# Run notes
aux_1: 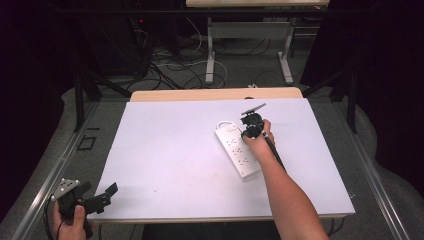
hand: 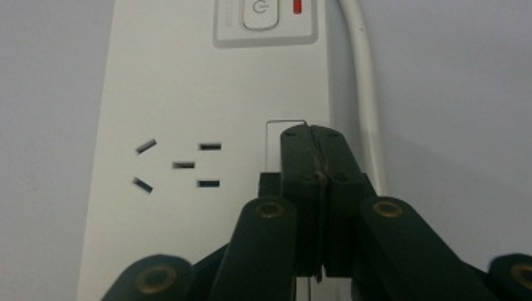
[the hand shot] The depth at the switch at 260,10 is 125 mm.
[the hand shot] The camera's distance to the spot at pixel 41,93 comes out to 164 mm.
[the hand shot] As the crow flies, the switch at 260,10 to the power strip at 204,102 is 40 mm.
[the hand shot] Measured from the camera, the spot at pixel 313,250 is 81 mm away.
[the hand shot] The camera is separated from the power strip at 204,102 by 124 mm.
